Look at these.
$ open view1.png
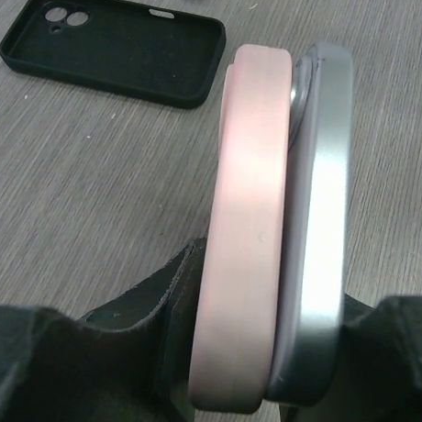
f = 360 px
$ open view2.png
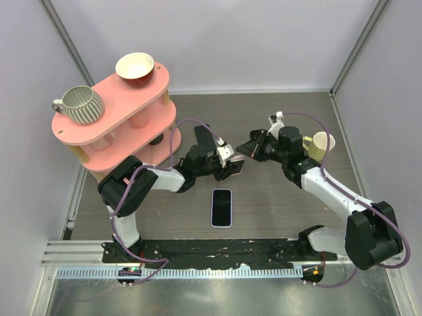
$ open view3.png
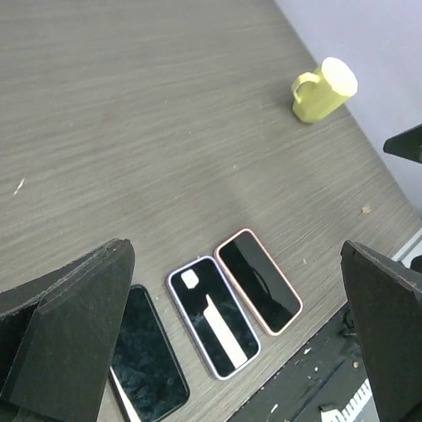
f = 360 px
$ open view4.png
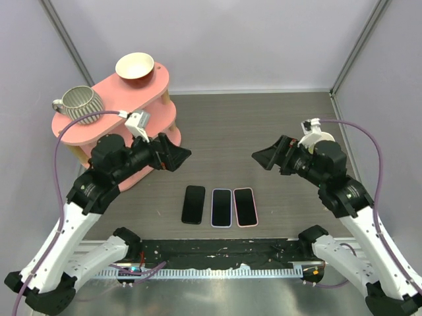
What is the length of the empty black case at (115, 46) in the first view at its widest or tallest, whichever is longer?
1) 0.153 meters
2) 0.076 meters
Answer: 1)
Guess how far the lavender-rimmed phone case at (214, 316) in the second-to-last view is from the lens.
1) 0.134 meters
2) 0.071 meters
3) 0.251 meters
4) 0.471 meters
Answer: 4)
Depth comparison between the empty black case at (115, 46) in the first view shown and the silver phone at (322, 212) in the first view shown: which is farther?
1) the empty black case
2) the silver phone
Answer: 1)
